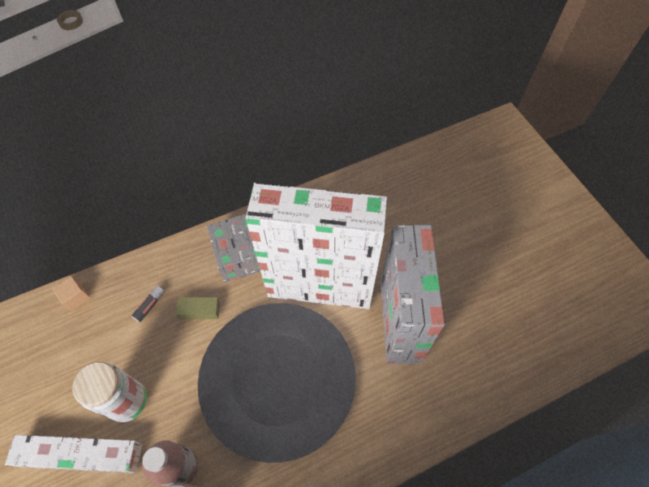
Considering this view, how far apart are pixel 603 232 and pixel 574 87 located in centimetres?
98.1

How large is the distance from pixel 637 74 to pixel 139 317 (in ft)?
7.548

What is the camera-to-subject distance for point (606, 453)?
3.453ft

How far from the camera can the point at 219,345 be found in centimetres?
87.8

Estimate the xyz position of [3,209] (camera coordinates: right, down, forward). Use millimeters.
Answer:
(-1207, -127, 1880)

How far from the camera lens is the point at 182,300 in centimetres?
90.6

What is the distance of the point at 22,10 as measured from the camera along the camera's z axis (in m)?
2.069

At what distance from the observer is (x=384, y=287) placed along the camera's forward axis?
0.879 m

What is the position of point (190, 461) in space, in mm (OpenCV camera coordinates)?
(-203, 329, 754)

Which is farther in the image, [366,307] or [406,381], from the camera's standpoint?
[366,307]

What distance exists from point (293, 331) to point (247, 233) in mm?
198

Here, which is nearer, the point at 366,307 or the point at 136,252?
the point at 366,307

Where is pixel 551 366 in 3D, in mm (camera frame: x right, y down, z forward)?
(395, 214, 870)

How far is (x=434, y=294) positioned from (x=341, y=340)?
9.11 inches

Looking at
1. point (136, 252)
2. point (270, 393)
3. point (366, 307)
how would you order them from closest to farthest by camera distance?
point (270, 393)
point (366, 307)
point (136, 252)

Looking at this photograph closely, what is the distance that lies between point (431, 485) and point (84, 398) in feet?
3.522

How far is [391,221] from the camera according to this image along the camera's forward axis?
3.314ft

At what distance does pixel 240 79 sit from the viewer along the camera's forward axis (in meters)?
2.189

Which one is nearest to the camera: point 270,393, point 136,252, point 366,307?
point 270,393

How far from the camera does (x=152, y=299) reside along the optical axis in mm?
914

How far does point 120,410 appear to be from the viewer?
76.9cm

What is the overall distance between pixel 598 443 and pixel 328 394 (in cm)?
82.0
